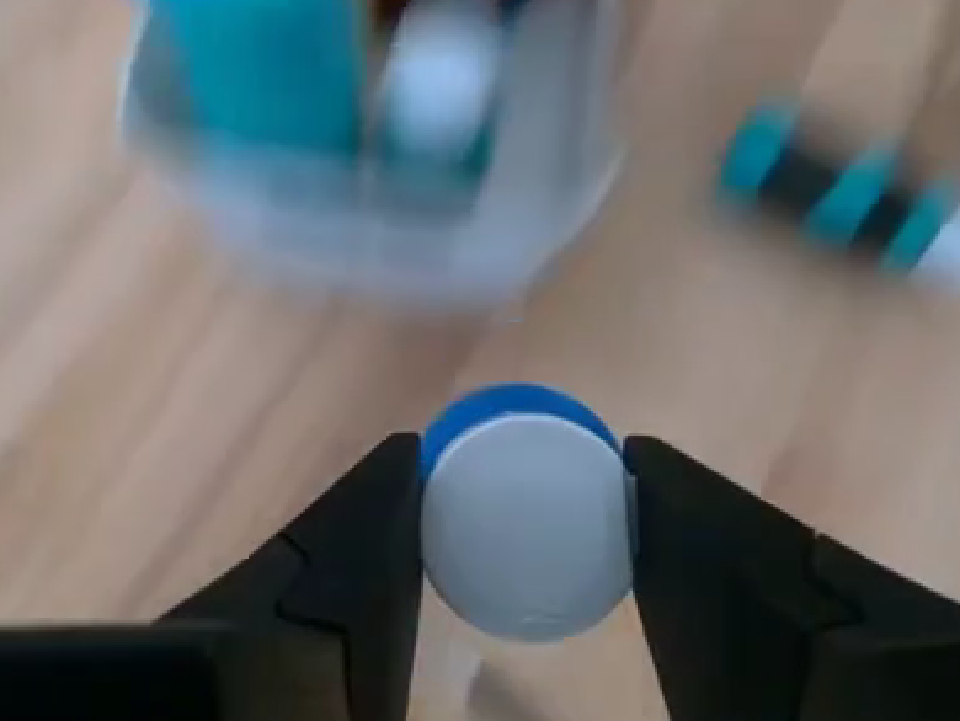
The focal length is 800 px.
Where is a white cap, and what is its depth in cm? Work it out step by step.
Pixel: (518, 515)
Opposite edges: (526, 414), (526, 638)
Apparent size = 638 − 414 = 224 px
True size ≈ 2.7 cm
Distance from the camera = focal length × true size ÷ apparent size = 800 × 2.7 ÷ 224 = 9.6 cm
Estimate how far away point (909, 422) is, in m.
0.28
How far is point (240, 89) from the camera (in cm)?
19.2
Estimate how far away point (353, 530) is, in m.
0.08
